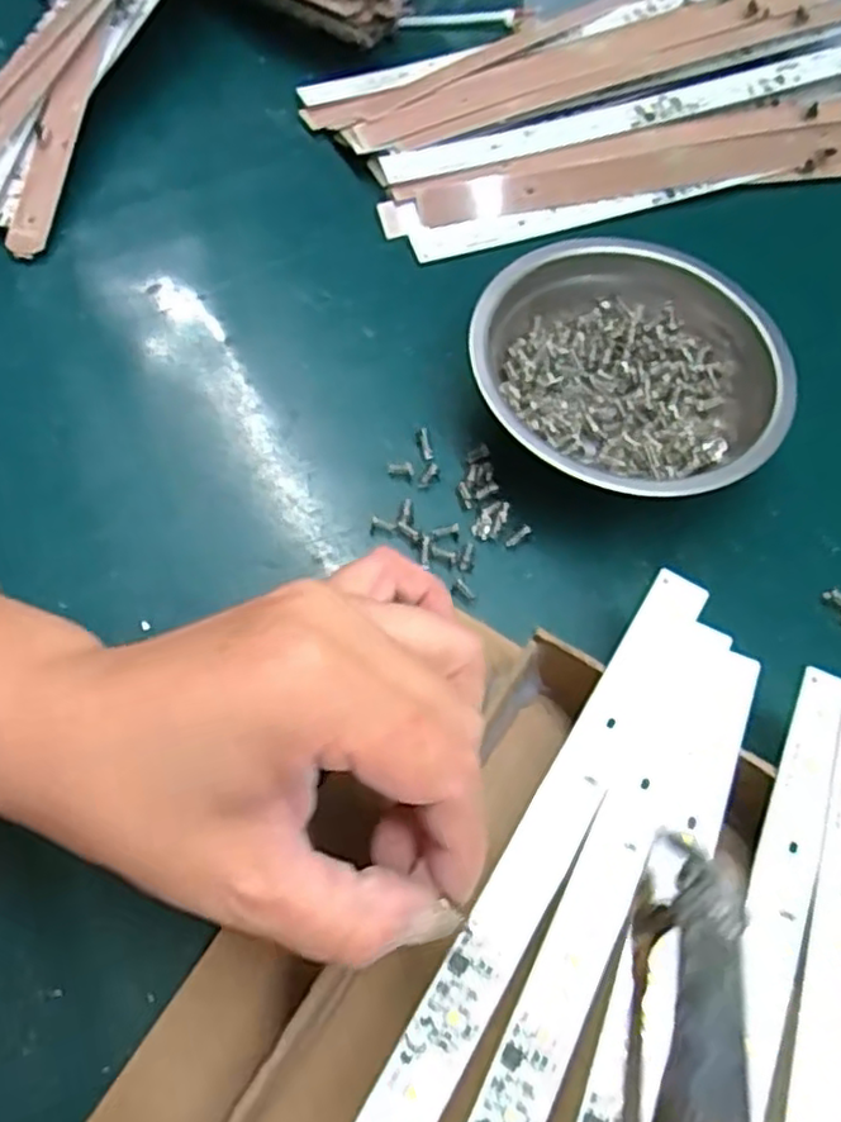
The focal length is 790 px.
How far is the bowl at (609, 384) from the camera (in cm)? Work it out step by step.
Endpoints: (469, 363), (795, 363)
Real size: about 13.8 cm
Apparent size = 795 - 469 = 326 px
Distance = focal length * real size / apparent size = 790 * 13.8 / 326 = 33.4 cm
